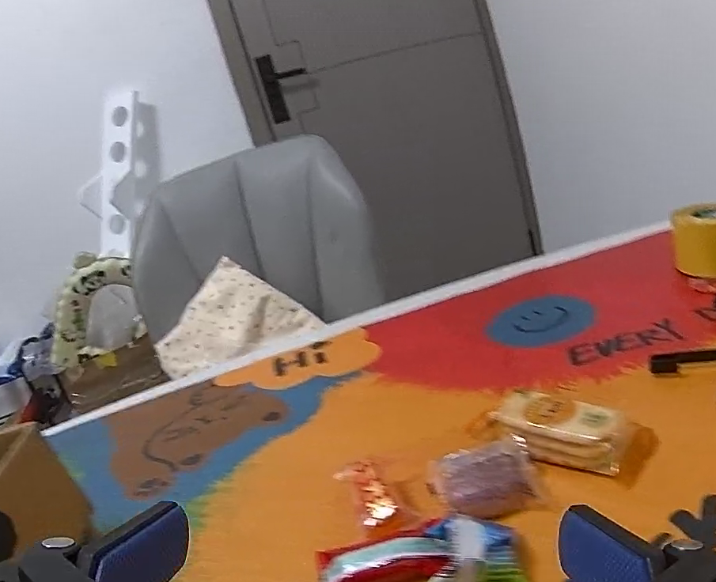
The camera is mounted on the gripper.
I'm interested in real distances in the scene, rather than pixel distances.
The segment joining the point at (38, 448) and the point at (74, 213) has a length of 1.75 m.
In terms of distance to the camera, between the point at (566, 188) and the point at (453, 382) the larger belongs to the point at (566, 188).
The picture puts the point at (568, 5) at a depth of 1.30 m.
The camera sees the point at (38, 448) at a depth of 0.32 m.
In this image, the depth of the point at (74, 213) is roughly 1.85 m.
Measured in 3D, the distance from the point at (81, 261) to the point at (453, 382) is 1.42 m.
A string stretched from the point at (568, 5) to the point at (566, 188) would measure 0.60 m.
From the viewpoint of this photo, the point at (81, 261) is 1.56 m away.
